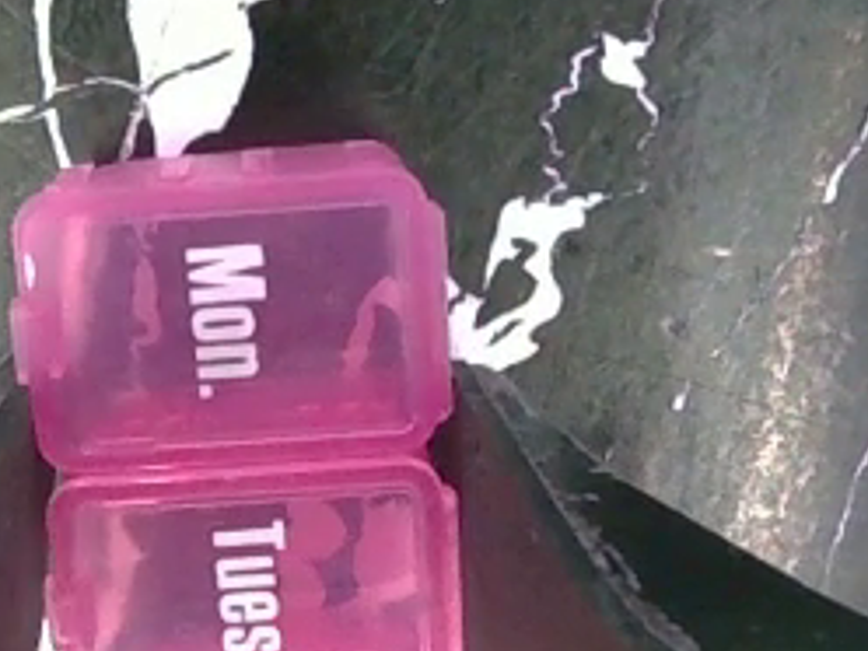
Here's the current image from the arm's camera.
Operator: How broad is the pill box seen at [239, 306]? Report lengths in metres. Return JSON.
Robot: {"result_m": 0.029}
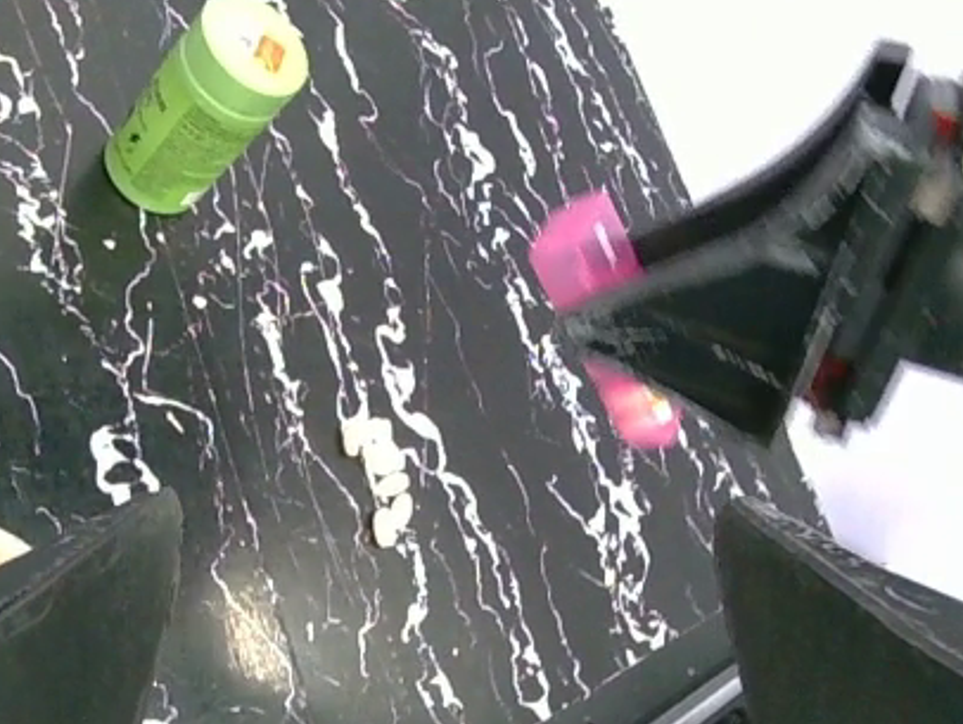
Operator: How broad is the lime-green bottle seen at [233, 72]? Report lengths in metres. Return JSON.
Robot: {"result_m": 0.047}
